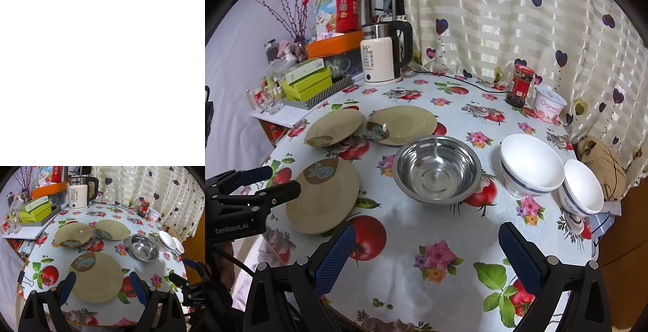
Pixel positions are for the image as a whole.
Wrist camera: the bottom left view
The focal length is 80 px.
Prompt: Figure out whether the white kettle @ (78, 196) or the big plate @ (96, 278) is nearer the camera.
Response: the big plate

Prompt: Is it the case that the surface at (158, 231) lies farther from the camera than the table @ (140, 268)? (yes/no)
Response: yes

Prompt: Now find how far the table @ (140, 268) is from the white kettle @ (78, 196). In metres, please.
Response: 0.499 m

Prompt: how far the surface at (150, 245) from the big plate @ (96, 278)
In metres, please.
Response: 0.247 m

